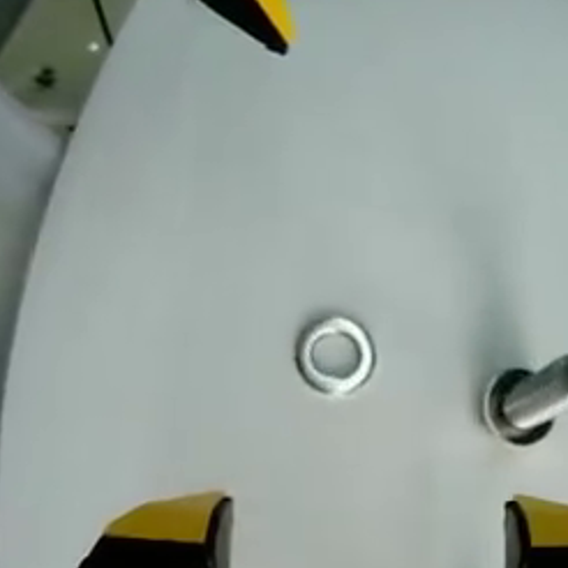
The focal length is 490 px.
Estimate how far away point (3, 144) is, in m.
0.229
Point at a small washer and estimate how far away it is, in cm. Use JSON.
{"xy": [324, 382], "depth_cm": 21.6}
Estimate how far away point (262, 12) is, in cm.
12.8
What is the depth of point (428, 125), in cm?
28.8
